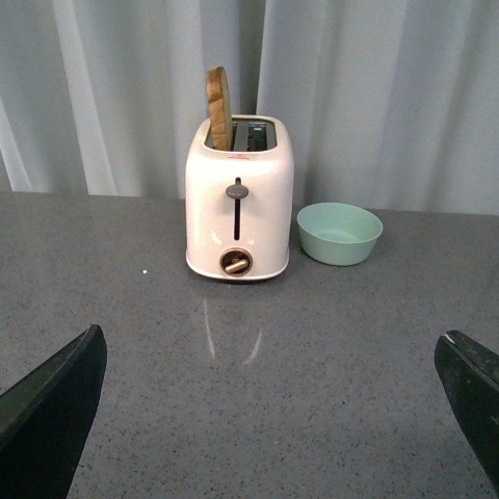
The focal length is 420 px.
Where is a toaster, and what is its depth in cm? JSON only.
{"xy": [238, 189], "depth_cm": 43.6}
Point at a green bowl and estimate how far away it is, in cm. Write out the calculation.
Pixel: (340, 233)
Opposite edges: (299, 234), (379, 234)
Size in the image = 379 - 299 = 80 px
Actual size ≈ 11.5 cm
Distance = focal length × actual size / size in the image = 420 × 11.5 / 80 = 60.4 cm
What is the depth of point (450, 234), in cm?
66.5
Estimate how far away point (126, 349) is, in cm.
43.5
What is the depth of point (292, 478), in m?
0.318
